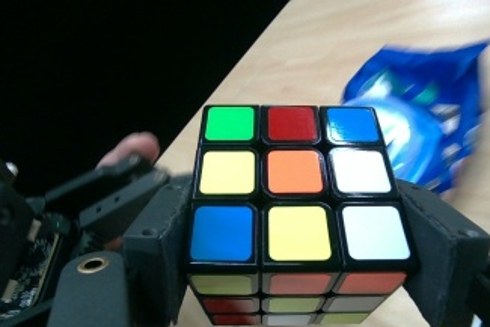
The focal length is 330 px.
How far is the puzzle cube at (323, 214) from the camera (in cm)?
8.4
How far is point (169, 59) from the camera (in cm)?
97.7
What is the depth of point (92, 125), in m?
0.851
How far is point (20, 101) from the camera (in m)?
0.750
